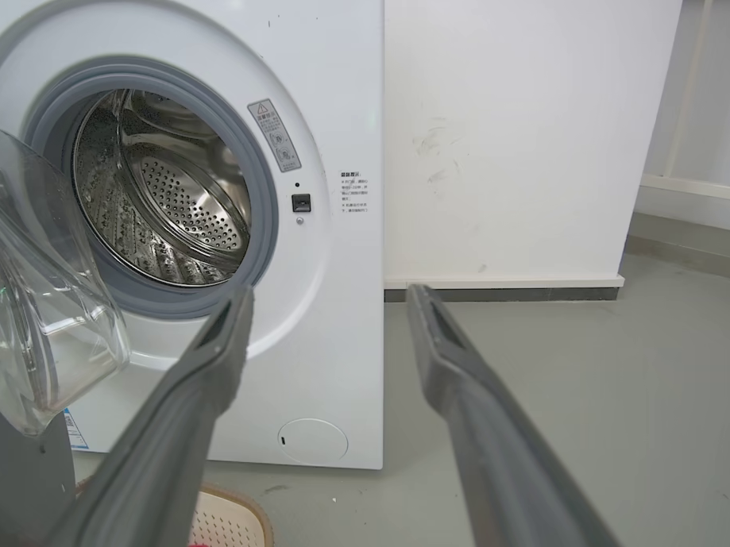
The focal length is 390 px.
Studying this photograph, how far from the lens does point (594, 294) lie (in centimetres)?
116.8

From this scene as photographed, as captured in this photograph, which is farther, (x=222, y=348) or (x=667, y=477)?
(x=667, y=477)

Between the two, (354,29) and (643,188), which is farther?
(643,188)

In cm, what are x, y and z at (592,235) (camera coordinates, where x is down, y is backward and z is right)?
(-10.1, -109.1, 59.7)

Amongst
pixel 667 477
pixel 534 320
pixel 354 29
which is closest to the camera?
pixel 354 29

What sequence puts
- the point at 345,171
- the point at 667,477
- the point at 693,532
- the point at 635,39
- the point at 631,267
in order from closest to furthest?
the point at 345,171, the point at 693,532, the point at 667,477, the point at 635,39, the point at 631,267

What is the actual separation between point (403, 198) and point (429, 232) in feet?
0.398

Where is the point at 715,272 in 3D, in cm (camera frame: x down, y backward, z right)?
(-0.2, -130.5, 109.8)

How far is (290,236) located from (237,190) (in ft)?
1.375

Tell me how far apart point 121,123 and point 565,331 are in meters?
1.154

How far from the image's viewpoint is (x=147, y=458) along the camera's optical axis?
61 millimetres

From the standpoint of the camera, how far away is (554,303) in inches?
46.05

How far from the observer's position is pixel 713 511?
24.38 inches

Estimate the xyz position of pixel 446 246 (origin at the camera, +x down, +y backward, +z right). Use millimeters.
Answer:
(-75, -1107, 221)

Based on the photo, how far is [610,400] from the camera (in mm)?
834

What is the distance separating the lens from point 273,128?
0.428 m

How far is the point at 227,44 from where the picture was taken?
38.7cm

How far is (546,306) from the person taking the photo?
3.814ft

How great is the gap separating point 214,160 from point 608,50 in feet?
2.951

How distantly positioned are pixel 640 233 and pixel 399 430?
1.205 m

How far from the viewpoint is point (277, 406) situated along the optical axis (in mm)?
593

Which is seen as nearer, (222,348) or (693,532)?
(222,348)

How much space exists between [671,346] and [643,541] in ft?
1.825
